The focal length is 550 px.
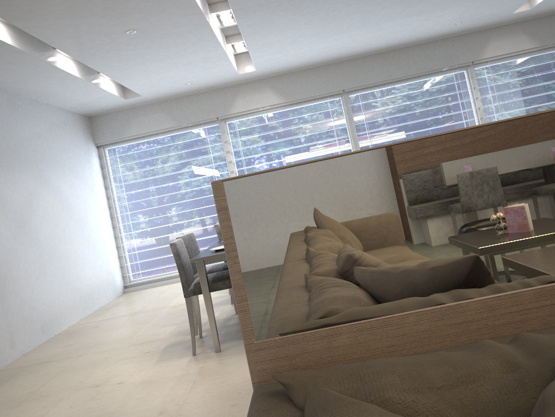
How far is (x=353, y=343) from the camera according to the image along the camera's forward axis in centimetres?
108

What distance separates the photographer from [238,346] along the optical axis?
3.74 meters

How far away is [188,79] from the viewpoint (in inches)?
260

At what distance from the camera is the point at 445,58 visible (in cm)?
736

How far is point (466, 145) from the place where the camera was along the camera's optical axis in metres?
1.06

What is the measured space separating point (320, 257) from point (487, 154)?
1.23 feet

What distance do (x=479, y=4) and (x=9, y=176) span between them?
5.20 m

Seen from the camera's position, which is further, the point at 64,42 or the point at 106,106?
the point at 106,106

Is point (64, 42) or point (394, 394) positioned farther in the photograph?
point (64, 42)

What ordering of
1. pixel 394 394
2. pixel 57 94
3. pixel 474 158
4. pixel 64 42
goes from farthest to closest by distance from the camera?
pixel 57 94, pixel 64 42, pixel 474 158, pixel 394 394

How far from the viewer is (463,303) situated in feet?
3.51

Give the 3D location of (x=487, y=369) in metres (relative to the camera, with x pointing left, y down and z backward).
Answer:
(-0.30, 0.23, -0.82)

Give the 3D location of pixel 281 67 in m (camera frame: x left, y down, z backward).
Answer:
(-0.05, -1.82, -7.04)

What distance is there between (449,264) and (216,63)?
5426 mm

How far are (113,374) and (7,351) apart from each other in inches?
62.2

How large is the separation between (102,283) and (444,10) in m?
5.20

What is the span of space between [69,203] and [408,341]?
6031 millimetres

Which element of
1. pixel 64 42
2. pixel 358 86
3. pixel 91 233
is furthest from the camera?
pixel 358 86

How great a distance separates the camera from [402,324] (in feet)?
3.53

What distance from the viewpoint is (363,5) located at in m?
5.10

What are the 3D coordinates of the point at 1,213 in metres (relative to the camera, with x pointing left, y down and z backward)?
(2.50, 0.05, -4.98)

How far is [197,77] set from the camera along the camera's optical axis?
6.59 m
